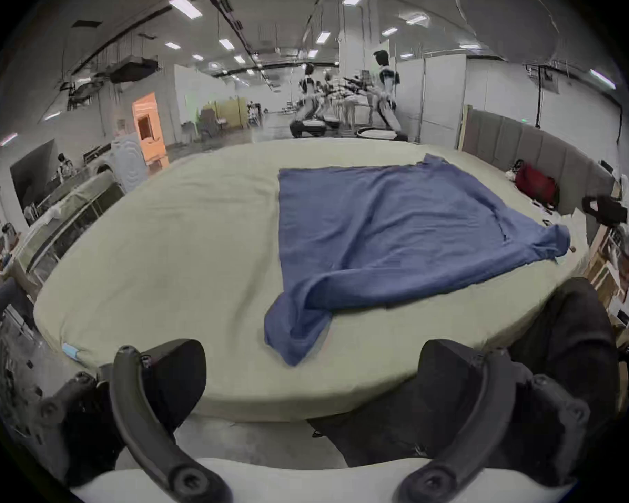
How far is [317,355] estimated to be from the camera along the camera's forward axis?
0.525 feet

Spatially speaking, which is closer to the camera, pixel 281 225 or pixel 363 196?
pixel 281 225

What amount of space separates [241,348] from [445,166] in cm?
69.0

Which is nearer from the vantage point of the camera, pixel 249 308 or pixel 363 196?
pixel 249 308

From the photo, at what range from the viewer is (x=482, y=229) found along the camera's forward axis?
29.2cm

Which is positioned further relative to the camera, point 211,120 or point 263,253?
point 211,120

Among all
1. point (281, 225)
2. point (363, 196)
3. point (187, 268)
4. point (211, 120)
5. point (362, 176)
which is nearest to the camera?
point (187, 268)

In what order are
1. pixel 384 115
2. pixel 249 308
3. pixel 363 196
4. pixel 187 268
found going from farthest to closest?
1. pixel 384 115
2. pixel 363 196
3. pixel 187 268
4. pixel 249 308

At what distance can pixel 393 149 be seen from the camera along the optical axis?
808mm

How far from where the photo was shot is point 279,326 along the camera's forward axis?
0.173m

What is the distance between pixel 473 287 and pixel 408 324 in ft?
0.397

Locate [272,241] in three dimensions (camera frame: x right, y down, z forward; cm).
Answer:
(-6.1, -1.4, 27.6)

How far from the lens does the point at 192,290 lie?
209 mm

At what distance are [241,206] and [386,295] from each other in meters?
0.310

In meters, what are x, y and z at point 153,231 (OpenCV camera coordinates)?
(-0.335, -0.040, 0.316)

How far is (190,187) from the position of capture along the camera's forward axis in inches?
19.00

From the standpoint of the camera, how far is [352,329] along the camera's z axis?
178 mm

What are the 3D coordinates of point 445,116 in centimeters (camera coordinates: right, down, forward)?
(200.6, -204.0, 207.5)

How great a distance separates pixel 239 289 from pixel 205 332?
0.209ft

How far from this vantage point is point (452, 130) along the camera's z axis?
6.717ft

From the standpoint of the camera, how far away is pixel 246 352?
158 millimetres

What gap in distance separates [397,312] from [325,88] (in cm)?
421.3

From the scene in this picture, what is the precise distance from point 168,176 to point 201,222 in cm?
57.3
